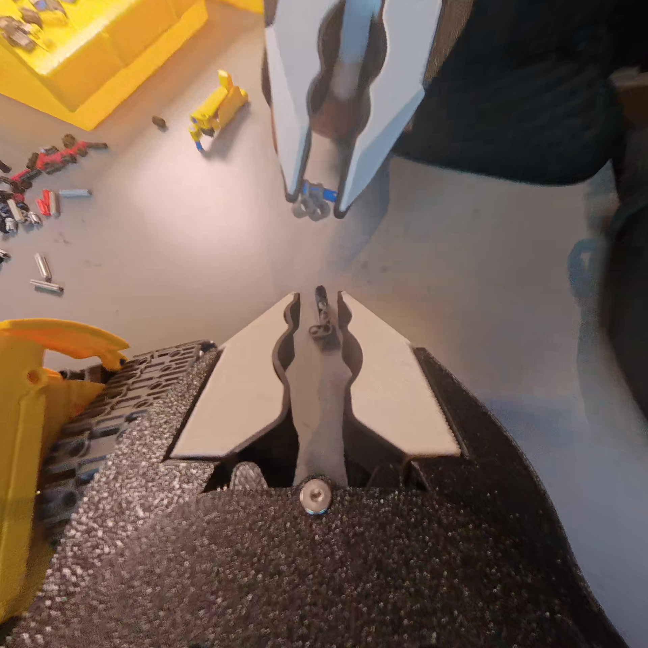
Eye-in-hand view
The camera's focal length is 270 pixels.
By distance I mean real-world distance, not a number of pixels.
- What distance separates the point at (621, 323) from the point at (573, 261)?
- 4.9cm
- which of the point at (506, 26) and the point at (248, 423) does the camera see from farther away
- The point at (506, 26) is further.
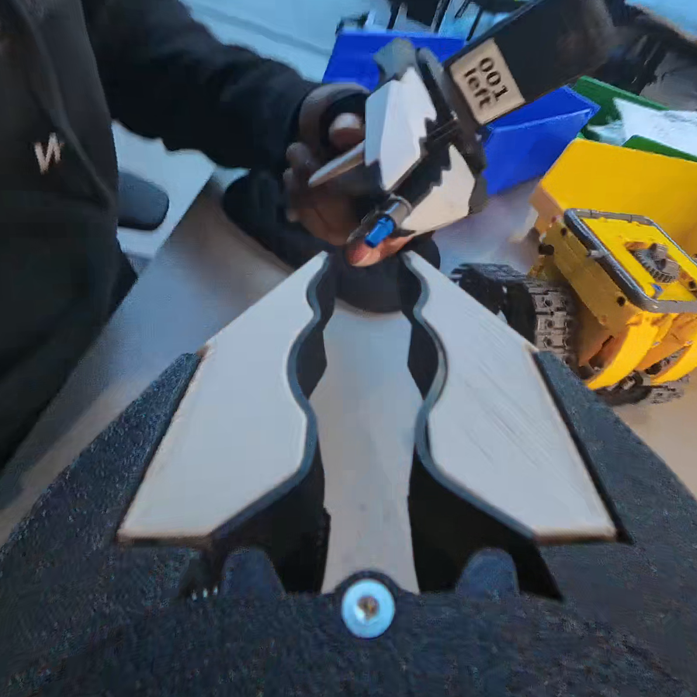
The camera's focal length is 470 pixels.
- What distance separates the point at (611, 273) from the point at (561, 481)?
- 24.6cm
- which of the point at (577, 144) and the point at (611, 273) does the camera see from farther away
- The point at (577, 144) is further.
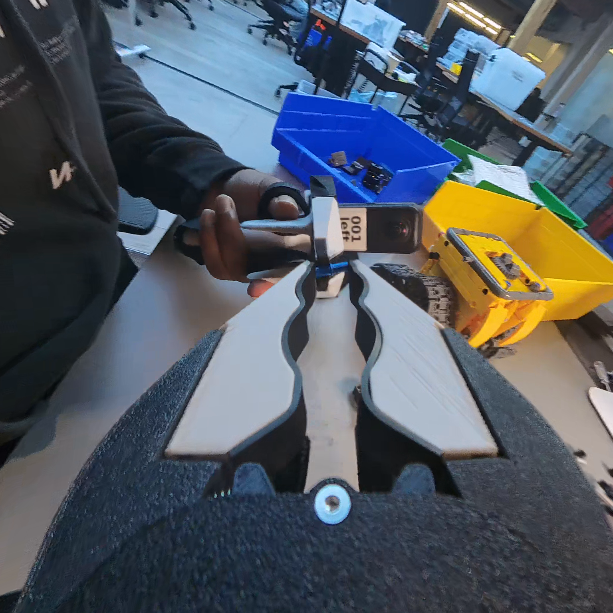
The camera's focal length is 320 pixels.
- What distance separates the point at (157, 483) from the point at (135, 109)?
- 36.0cm
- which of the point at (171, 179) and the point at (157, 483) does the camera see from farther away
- The point at (171, 179) is further.
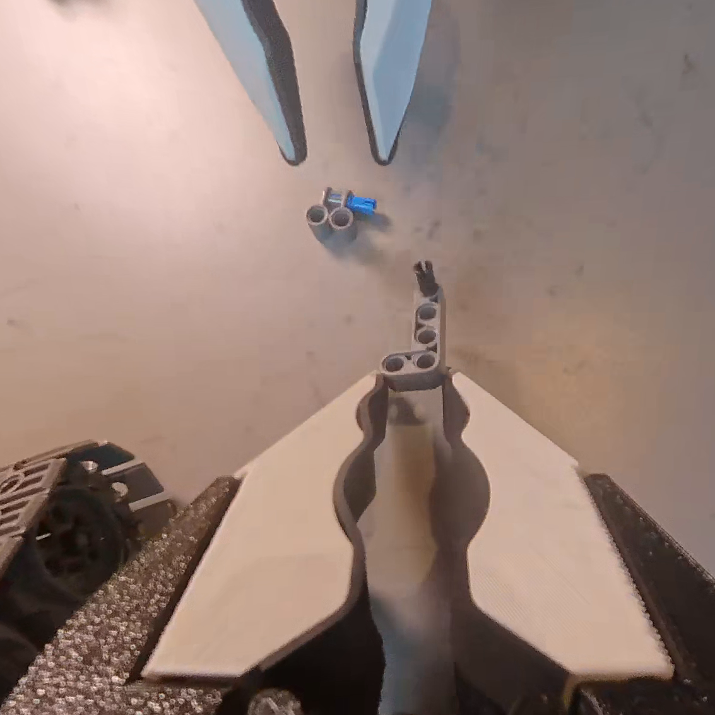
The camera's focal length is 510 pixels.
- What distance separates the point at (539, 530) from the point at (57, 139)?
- 21.1cm
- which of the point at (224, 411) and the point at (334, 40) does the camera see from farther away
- The point at (334, 40) is further.
